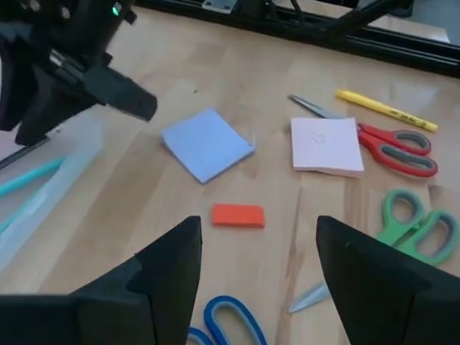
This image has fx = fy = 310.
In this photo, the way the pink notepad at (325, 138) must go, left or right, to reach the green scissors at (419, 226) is right.
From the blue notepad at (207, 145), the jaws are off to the right as seen in the photo.
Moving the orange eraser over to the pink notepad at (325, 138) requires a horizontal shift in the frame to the right.
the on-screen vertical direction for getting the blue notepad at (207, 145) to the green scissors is down
